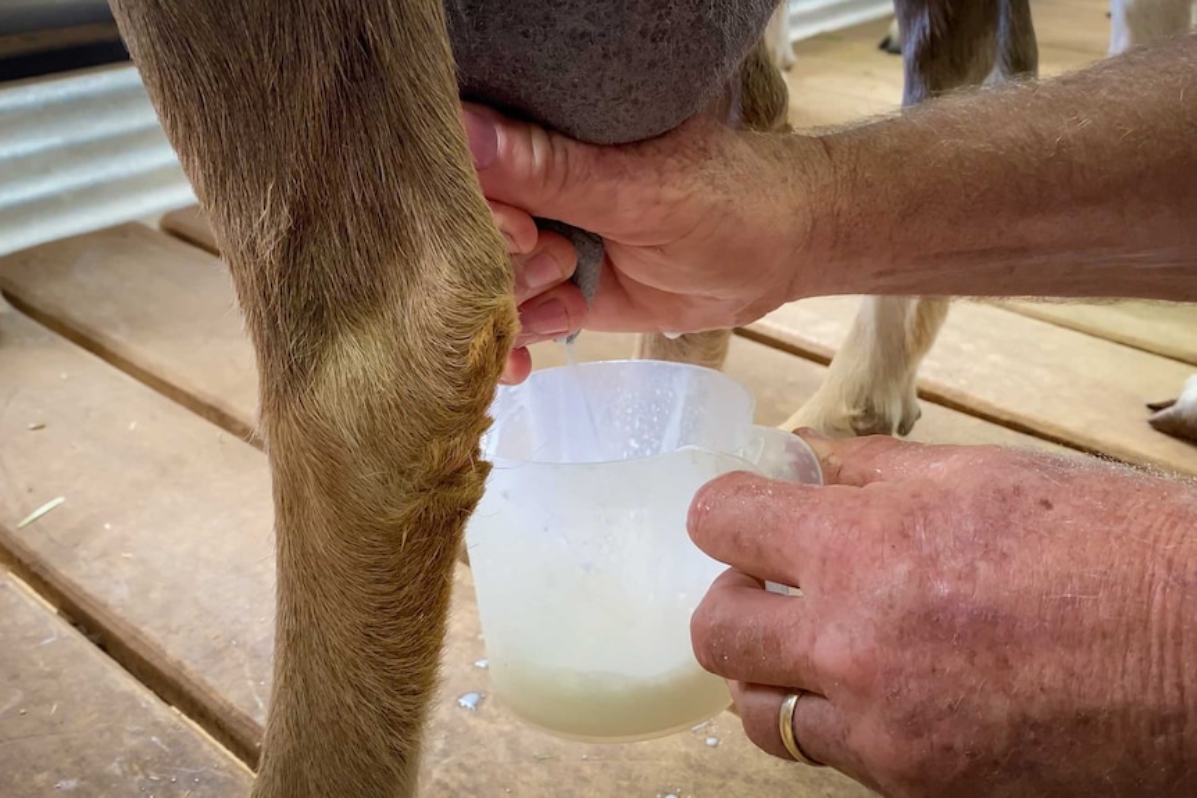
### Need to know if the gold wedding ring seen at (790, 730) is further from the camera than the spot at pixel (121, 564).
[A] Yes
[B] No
[B] No

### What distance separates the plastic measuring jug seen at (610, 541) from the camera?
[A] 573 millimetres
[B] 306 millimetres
[A] 573 millimetres

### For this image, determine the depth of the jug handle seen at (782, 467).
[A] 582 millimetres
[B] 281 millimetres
[A] 582 millimetres

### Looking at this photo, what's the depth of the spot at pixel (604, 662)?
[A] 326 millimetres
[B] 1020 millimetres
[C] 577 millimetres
[C] 577 millimetres

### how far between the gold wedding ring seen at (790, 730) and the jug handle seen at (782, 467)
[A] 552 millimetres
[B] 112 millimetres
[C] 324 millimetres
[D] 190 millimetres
[B] 112 millimetres

